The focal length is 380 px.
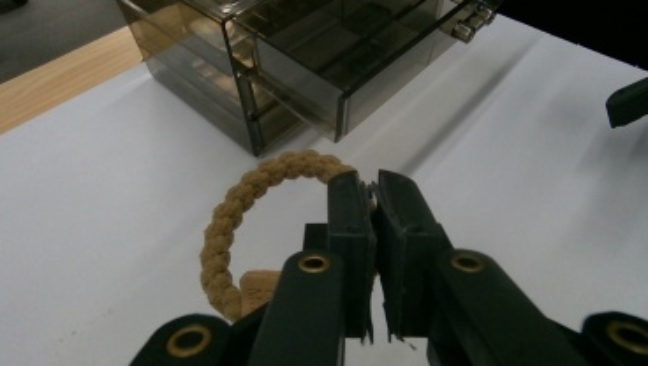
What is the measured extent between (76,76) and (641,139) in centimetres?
47.6

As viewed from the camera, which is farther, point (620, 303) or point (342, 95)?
point (620, 303)

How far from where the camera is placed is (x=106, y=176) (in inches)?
10.32

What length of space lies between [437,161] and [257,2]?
0.155m

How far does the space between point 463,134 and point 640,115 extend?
0.350 ft

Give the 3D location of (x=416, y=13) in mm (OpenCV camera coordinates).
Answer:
(78, -144, 321)

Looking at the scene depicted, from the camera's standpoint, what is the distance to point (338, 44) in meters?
0.263

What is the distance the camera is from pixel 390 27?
30.2cm

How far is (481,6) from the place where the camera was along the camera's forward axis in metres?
0.222

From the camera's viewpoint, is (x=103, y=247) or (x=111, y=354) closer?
(x=111, y=354)

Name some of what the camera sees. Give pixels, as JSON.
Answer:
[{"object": "tan braided rope bracelet", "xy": [238, 206]}]

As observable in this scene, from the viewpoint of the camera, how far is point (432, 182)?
0.840 feet

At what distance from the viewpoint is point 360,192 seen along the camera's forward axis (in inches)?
3.77

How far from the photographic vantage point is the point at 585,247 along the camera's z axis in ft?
0.741

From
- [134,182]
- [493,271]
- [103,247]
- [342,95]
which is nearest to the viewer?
[493,271]

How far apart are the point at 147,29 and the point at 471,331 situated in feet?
0.916

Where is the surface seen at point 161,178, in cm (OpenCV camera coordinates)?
(-11.1, -0.3, 26.1)

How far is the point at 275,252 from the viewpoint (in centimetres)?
22.8
